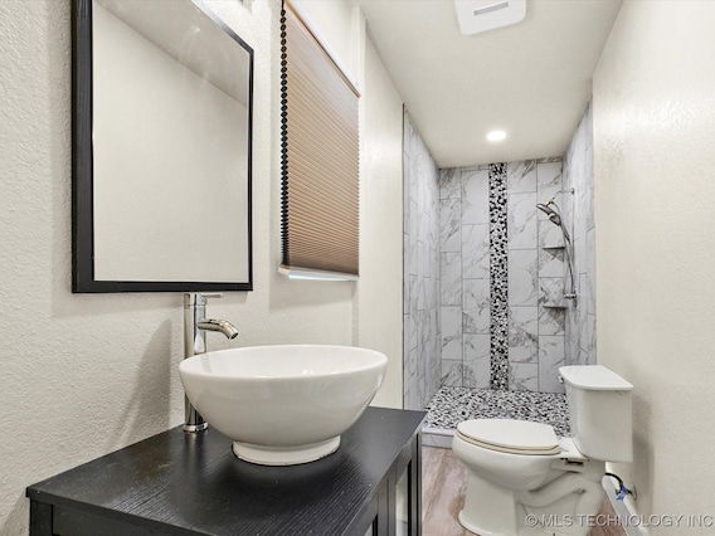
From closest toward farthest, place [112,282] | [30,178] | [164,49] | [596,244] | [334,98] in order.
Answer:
1. [30,178]
2. [112,282]
3. [164,49]
4. [334,98]
5. [596,244]

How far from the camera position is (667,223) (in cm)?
162

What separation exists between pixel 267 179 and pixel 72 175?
0.68 m

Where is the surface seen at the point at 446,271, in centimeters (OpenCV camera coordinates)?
(96, 3, 491)

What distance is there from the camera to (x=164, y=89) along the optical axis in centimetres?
105

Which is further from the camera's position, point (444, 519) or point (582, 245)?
point (582, 245)

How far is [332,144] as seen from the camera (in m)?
1.87

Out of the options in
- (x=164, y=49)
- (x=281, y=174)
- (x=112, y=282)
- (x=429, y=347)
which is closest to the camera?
(x=112, y=282)

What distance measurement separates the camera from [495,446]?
6.70 ft

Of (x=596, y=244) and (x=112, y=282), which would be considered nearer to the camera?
(x=112, y=282)

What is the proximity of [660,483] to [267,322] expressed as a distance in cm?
162

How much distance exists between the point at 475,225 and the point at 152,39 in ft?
13.7

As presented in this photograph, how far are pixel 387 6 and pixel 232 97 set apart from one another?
1.30m

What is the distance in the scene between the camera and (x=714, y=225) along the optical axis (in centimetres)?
128

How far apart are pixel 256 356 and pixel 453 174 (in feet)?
13.8

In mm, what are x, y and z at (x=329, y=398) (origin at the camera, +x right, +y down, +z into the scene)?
(-48, 220, 760)

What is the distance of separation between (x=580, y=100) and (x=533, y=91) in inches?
16.6

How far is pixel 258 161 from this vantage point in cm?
139

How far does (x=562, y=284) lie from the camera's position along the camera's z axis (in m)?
4.49

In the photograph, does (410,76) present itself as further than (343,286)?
Yes

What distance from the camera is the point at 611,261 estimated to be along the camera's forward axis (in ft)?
7.96

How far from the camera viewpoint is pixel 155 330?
0.99 metres

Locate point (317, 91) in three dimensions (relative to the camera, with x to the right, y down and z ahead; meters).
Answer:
(-0.15, -0.68, 1.72)
